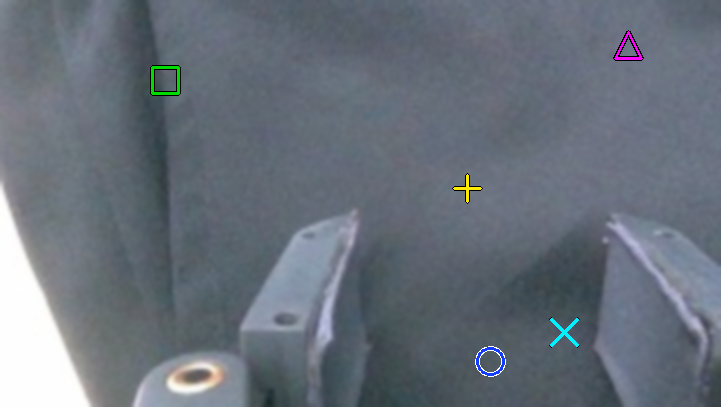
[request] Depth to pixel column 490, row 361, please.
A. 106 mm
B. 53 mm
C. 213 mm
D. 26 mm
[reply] A.
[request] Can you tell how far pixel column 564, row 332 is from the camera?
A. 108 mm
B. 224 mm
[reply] A.
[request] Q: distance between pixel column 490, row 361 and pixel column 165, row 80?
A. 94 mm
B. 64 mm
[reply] A.
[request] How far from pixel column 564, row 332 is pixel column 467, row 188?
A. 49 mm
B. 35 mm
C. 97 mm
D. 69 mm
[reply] B.
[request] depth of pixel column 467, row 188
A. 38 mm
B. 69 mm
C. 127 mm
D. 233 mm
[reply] C.
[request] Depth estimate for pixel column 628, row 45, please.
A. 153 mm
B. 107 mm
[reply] A.
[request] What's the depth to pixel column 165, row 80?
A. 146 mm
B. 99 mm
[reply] A.
